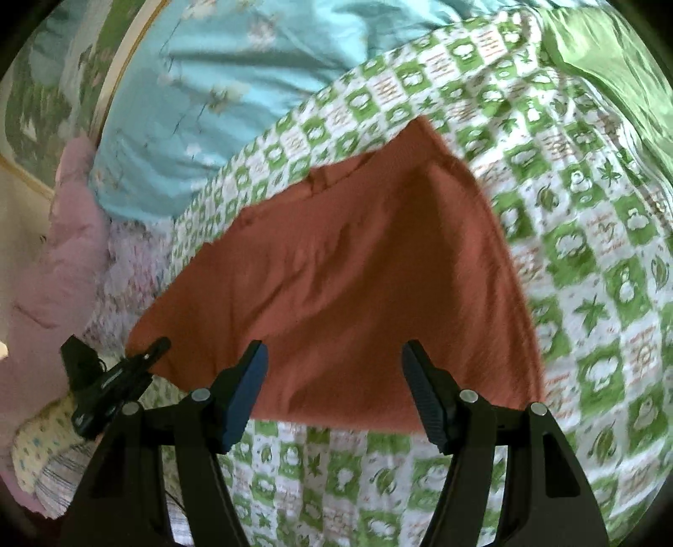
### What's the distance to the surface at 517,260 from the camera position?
About 15.4 cm.

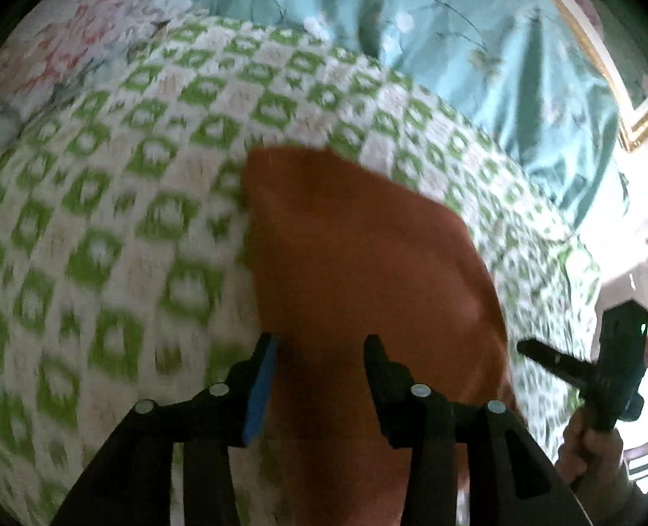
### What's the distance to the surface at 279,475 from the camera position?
About 12.9 cm.

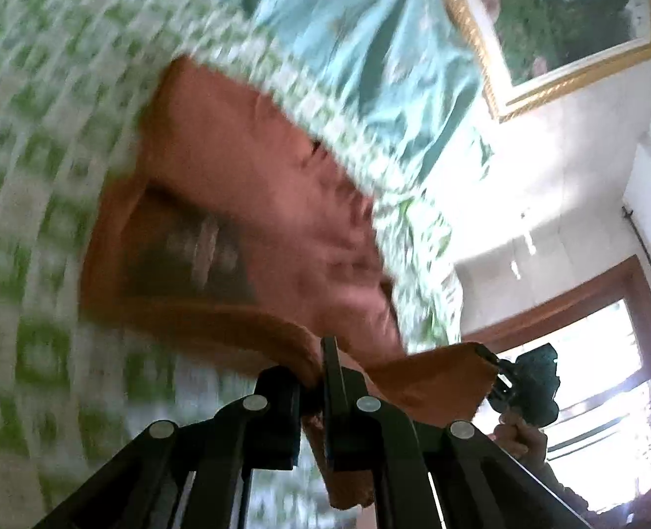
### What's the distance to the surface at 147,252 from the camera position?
About 21.6 cm.

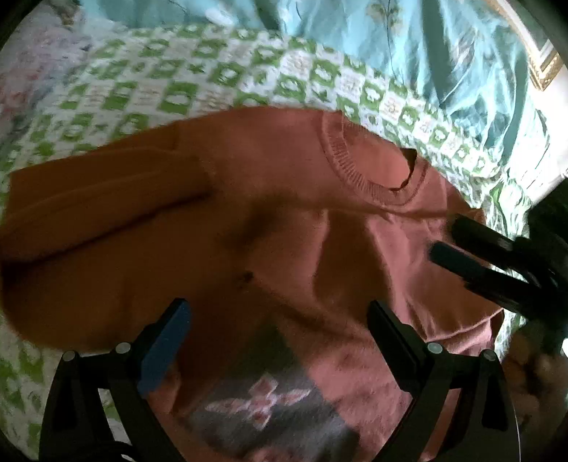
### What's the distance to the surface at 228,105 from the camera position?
About 20.8 cm.

